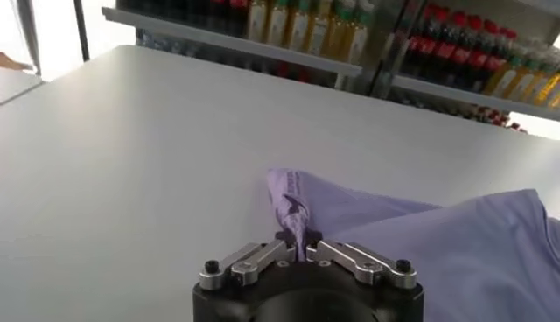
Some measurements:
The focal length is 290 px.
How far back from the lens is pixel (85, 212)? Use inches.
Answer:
It's roughly 8.3 in from the lens.
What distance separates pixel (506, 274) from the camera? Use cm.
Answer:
Somewhere near 24.3 cm.
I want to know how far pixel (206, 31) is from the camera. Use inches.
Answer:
I'd estimate 37.7 in.
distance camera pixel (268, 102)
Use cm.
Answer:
43.4 cm from the camera.
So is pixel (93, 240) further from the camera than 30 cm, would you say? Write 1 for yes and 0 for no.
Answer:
0
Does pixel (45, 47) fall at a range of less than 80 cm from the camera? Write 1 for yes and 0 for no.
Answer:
0
